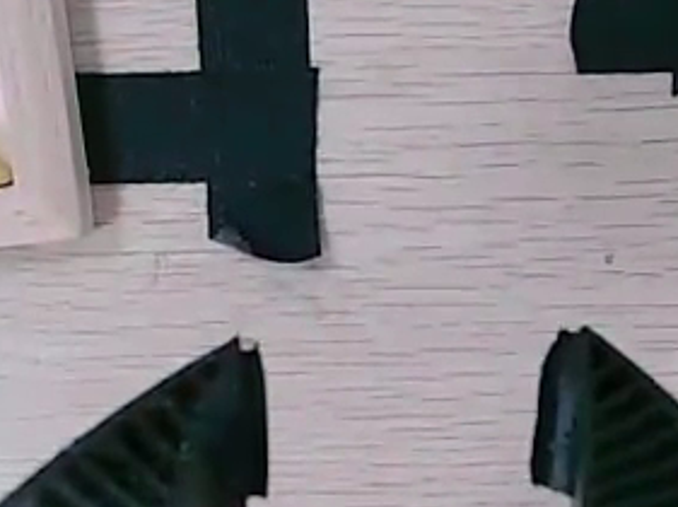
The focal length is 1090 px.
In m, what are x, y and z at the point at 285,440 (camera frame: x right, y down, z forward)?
(-0.009, 0.033, 0.193)

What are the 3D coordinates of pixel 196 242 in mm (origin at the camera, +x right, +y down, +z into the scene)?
(-25, -2, 188)

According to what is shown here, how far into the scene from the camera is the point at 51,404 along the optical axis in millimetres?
192

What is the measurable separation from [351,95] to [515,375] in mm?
56

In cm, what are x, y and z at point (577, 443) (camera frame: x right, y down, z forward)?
(2.5, 2.0, 11.7)

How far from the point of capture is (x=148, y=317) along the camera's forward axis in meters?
0.190

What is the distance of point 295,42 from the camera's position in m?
0.183

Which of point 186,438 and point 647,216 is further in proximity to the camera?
point 647,216

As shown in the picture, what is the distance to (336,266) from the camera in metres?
0.188

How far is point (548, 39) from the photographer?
18.2 cm

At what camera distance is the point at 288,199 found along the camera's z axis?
0.186 metres

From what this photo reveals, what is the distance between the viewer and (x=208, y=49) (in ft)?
0.600

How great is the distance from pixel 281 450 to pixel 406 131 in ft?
0.196

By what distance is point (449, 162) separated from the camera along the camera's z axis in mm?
185

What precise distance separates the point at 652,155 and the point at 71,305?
10.3 cm

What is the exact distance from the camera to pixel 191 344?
0.625 feet

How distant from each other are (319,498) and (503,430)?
1.35 inches

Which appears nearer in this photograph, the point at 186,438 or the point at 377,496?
the point at 186,438

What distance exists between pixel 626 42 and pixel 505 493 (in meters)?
0.080
